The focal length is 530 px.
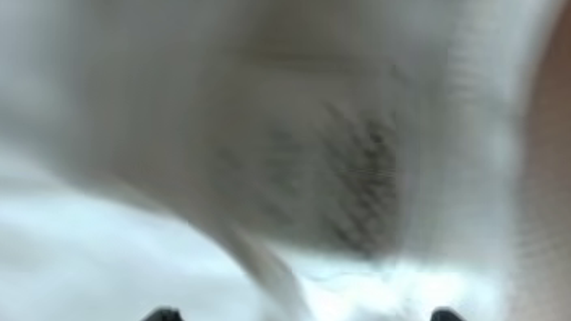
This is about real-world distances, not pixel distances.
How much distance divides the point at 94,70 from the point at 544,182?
0.148m

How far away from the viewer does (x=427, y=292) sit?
178mm

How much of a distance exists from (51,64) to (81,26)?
1.7cm

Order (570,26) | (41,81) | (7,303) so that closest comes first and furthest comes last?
1. (570,26)
2. (41,81)
3. (7,303)

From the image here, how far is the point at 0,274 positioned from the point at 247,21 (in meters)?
0.135

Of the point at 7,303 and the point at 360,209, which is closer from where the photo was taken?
the point at 360,209

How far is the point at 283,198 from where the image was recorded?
0.173 m

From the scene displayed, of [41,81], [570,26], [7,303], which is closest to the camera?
[570,26]

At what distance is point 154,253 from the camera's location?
0.614 ft

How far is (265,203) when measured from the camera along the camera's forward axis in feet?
0.572

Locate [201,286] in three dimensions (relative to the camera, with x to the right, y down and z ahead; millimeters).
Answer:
(-30, 45, 189)

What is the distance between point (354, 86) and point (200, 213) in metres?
0.067

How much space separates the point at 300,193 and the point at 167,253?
5.3 centimetres

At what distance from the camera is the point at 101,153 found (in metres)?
0.176

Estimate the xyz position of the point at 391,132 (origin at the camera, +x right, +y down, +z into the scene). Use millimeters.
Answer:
(33, -9, 164)

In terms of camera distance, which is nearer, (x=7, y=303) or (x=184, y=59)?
(x=184, y=59)

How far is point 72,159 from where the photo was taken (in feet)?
0.585

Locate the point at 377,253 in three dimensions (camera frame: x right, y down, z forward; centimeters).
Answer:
(3.0, 3.1, 17.4)

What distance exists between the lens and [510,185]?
0.167 metres

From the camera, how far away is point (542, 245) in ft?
0.564

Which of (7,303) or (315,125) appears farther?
(7,303)

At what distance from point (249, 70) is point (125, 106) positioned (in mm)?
43

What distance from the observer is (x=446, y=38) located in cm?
15.3
